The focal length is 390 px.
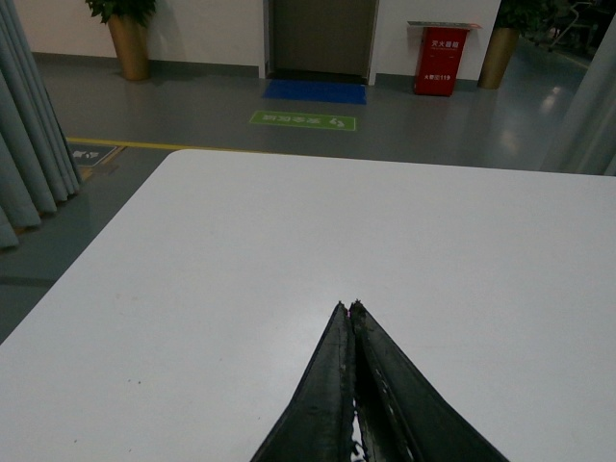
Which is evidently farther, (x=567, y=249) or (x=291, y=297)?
(x=567, y=249)

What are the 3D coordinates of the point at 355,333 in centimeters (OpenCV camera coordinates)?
(1.1, 2.1, 8.5)

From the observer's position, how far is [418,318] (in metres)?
0.35

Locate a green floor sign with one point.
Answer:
(303, 119)

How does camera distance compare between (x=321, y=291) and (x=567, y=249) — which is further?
(x=567, y=249)

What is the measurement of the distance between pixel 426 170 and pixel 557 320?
32.4 centimetres

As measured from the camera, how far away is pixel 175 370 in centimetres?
28.8

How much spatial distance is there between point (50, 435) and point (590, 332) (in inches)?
16.96

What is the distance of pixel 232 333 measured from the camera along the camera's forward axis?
320 mm

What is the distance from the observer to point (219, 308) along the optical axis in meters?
0.34

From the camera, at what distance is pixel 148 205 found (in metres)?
0.49

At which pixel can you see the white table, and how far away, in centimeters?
[290,242], 43.8 centimeters

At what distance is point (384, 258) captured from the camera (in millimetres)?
419

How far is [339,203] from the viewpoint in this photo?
0.52m

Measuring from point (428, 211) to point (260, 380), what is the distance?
329 mm

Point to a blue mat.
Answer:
(317, 91)

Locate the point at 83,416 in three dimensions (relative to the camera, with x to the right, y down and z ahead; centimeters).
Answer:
(-15.0, 12.0, 25.5)

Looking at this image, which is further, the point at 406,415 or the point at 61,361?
the point at 61,361

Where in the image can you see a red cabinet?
(440, 60)

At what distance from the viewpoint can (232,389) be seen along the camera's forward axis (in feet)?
0.91

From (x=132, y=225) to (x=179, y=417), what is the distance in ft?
0.88
